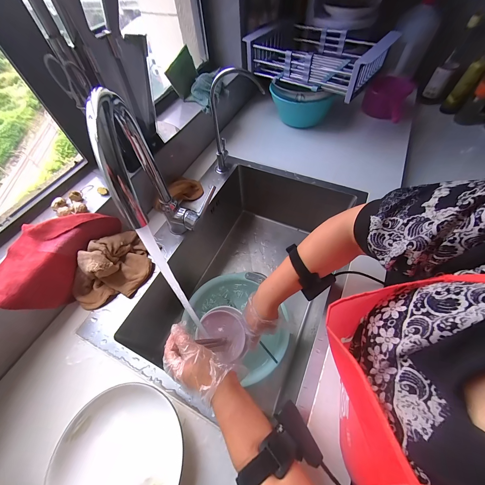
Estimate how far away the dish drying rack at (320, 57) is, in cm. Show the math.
Endpoints: (242, 40), (387, 54)
Real span ≈ 43.4 cm
Span in pixels = √((387 - 242)² + (54 - 40)²) = 146 px
Focal length ≈ 220 px
Depth = focal length × real span / span in pixels = 220 × 43.4 / 146 = 65.4 cm
